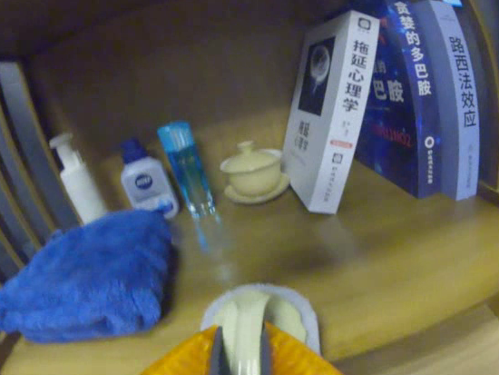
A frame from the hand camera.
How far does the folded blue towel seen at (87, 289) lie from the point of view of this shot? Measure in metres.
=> 0.193m, roughly.
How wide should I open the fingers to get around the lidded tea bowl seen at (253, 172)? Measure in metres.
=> 0.073m
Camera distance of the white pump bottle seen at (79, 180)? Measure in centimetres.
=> It's 36.1cm away.
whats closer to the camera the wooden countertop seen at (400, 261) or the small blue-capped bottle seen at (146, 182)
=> Should be the wooden countertop.
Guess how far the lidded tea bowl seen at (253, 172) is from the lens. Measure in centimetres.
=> I'd say 34.7cm.
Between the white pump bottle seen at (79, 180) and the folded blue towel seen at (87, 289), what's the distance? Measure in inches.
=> The distance is about 9.2in.
